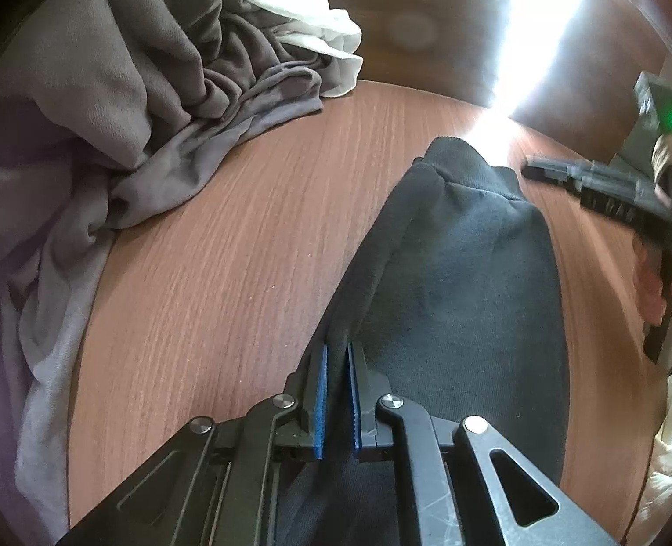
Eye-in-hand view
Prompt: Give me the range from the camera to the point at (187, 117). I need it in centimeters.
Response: 15.9 cm

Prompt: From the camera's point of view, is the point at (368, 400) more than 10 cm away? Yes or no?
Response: no

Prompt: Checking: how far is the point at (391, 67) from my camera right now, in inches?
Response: 10.9 in

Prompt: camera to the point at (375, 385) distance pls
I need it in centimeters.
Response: 8.8 cm

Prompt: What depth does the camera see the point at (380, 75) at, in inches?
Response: 11.4 in

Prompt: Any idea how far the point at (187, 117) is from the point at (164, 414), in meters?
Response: 0.199 m

